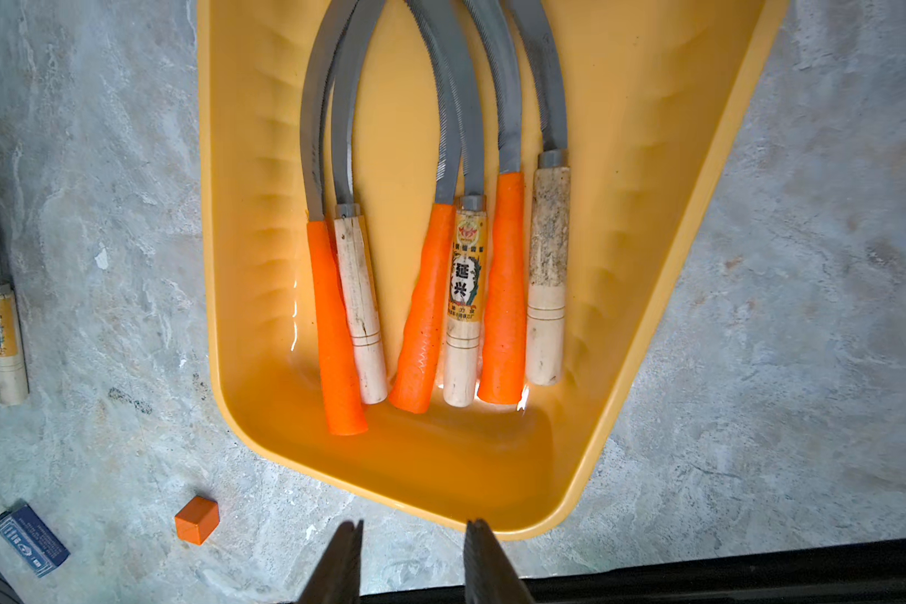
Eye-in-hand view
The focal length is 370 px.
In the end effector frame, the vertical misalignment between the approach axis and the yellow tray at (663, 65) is 116 millimeters up.
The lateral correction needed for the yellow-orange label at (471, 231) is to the right.
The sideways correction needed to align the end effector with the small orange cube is 221 millimeters to the left.
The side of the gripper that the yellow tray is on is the right.
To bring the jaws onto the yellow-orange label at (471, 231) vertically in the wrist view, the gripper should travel 35 millimeters up.
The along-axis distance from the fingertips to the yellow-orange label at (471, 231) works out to 167 millimeters.
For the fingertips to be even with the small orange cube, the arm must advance 203 millimeters.
